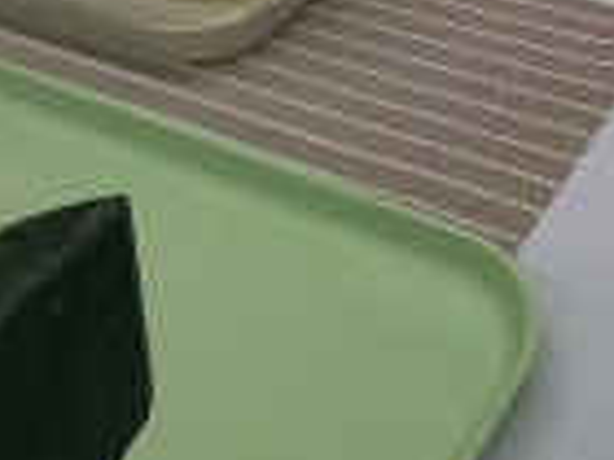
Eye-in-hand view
<question>How much distance separates the camera from the point at (x=182, y=230)?
a. 282 mm
b. 434 mm
c. 670 mm</question>
<answer>a. 282 mm</answer>
<question>For this image, determine the depth of the point at (x=217, y=85).
a. 176 mm
b. 334 mm</question>
<answer>b. 334 mm</answer>
<question>Which of these is closer to the viewer: the point at (x=339, y=300) or the point at (x=164, y=72)?
a. the point at (x=164, y=72)
b. the point at (x=339, y=300)</question>
<answer>b. the point at (x=339, y=300)</answer>
<question>How far away from the viewer does the point at (x=160, y=357) sit?
a. 387 mm
b. 163 mm
c. 251 mm
d. 596 mm</question>
<answer>c. 251 mm</answer>
<question>Estimate the distance between the camera and the point at (x=502, y=348).
a. 23 mm
b. 50 mm
c. 108 mm
d. 233 mm</question>
<answer>d. 233 mm</answer>
<question>Depth of the point at (x=392, y=357) from the viewer?
a. 398 mm
b. 238 mm</question>
<answer>b. 238 mm</answer>
